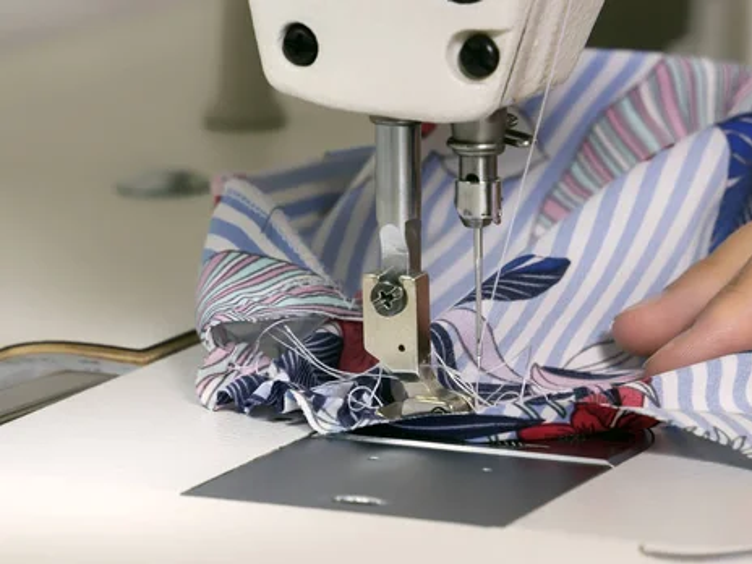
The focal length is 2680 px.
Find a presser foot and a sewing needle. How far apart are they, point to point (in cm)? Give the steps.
Presser foot: pixel (405, 344), depth ≈ 55.3 cm
Sewing needle: pixel (478, 290), depth ≈ 55.8 cm
Gap in the image plane ≈ 1.9 cm
Depth gap = 55.8 - 55.3 = 0.5 cm
Total distance = √(gap in the image plane² + depth gap²) = √(1.9² + 0.5²) = 2.0 cm
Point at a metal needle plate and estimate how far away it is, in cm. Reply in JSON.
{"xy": [414, 480], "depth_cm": 52.3}
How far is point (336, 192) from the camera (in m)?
0.665
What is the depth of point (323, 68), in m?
0.526
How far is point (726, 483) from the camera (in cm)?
51.7
